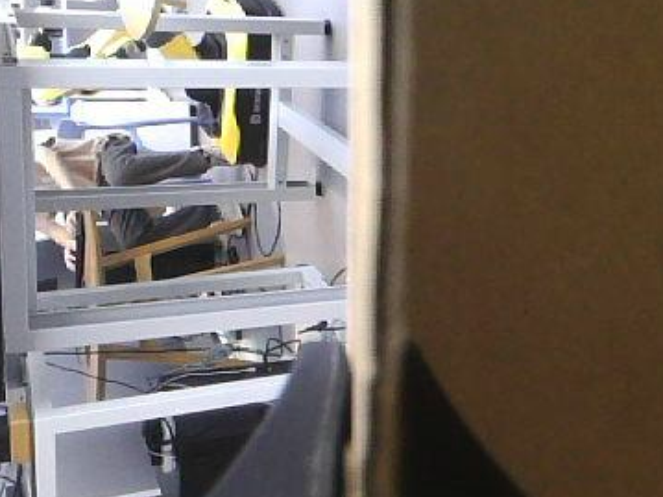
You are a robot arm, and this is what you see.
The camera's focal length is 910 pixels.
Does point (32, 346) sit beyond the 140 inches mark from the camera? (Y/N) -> N
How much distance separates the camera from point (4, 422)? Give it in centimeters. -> Close to 207.0 centimeters.
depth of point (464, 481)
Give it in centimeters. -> It's about 8.5 centimeters away.
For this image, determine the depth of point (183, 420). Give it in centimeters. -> Approximately 234.2 centimeters.
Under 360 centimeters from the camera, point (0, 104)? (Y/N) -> Y
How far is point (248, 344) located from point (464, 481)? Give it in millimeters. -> Looks like 3425 millimeters.
